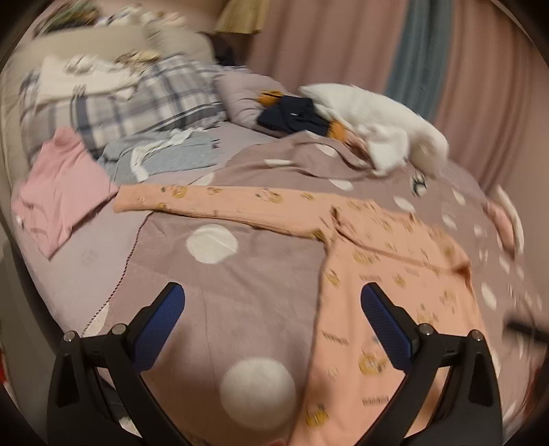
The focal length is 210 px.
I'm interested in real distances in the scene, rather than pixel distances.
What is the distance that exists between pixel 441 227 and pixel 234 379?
577mm

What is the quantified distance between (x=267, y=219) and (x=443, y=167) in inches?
26.71

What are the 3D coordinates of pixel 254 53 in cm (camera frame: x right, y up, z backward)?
(-14.3, 116.6, -107.5)

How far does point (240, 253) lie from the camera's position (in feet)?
0.810

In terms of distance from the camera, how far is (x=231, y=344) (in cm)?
16.0

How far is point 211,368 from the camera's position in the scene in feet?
0.456

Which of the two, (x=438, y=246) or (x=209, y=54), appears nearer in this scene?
(x=438, y=246)

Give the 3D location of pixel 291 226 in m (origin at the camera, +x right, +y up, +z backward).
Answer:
(0.023, -0.003, -0.301)

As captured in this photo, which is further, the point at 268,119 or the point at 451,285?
the point at 268,119

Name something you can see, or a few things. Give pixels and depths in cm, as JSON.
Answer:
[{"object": "dotted mauve bed", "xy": [240, 274], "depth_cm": 22.2}]

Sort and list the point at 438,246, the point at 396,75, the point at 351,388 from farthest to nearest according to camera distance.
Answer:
1. the point at 396,75
2. the point at 438,246
3. the point at 351,388

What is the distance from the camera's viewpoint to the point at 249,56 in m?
1.095

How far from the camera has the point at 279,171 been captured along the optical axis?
1.444 ft

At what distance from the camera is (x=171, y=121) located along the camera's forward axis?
44.6 centimetres

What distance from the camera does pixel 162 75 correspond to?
422mm

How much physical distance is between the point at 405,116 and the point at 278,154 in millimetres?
452

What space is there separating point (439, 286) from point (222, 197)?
0.387 meters

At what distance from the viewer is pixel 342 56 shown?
0.956 meters
